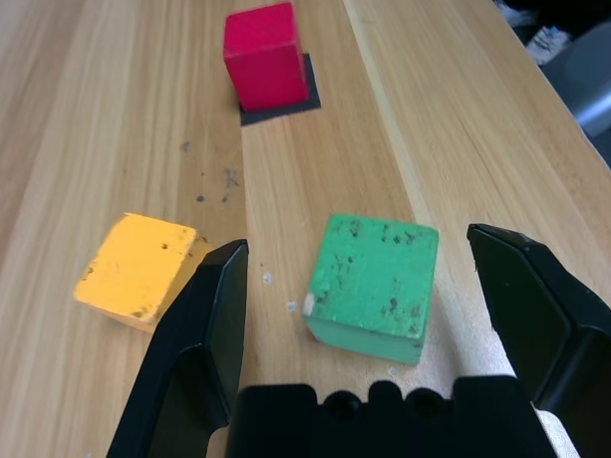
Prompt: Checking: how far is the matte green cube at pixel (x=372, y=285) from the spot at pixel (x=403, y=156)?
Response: About 9.7 cm.

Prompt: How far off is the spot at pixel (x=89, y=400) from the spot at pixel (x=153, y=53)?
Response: About 23.9 cm.

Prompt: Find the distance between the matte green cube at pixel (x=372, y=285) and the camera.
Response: About 12.8 cm.

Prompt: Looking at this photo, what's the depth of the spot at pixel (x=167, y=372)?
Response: About 7.1 cm.

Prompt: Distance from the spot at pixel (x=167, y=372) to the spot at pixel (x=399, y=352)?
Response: About 9.0 cm.

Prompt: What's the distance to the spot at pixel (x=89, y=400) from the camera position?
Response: About 16.8 cm.

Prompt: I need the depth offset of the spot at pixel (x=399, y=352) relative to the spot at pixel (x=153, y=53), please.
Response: About -15.3 cm.

